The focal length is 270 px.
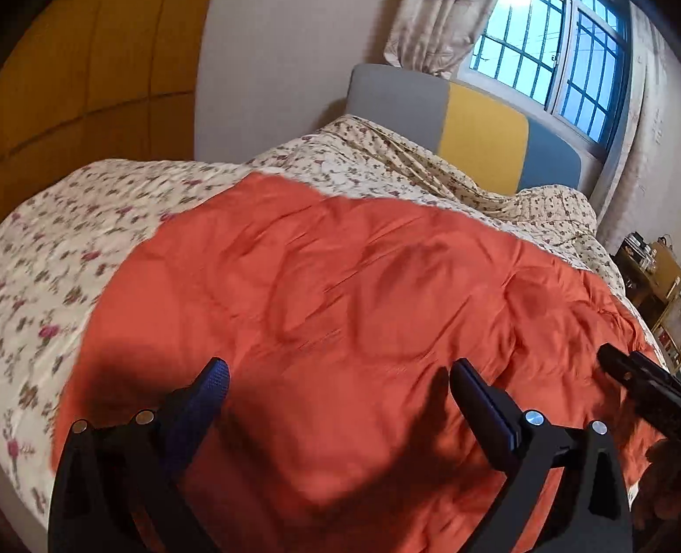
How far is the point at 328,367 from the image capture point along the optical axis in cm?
10.0

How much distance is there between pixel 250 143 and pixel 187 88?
1.794 ft

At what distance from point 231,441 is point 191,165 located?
504 mm

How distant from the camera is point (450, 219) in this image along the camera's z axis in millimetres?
184

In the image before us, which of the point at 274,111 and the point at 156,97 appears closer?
the point at 156,97

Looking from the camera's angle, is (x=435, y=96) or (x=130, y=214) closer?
(x=130, y=214)

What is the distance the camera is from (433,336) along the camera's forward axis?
11.4cm

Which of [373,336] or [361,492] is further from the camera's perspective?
[373,336]

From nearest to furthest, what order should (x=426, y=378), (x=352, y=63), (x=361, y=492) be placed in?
1. (x=361, y=492)
2. (x=426, y=378)
3. (x=352, y=63)

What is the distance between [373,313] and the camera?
0.119 m

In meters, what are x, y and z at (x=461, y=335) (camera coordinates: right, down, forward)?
(0.057, 0.027, 0.116)

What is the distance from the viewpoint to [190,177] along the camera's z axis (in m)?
0.383

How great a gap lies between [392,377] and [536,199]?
1185mm

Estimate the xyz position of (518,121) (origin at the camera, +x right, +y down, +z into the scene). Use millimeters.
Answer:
(742, -660, 817)

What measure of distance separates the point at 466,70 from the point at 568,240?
0.964 metres

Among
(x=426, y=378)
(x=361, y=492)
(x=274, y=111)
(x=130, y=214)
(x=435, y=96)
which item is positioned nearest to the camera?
(x=361, y=492)

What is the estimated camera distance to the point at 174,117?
1087 millimetres

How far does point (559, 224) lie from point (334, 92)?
1.217 m

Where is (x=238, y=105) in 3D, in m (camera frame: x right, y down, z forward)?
(-0.562, -0.955, 1.216)

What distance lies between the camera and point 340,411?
0.291ft

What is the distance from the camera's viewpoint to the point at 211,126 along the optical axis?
1.307 m

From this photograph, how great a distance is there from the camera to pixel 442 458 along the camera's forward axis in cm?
8.2

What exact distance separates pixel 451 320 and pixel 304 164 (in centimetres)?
55.9
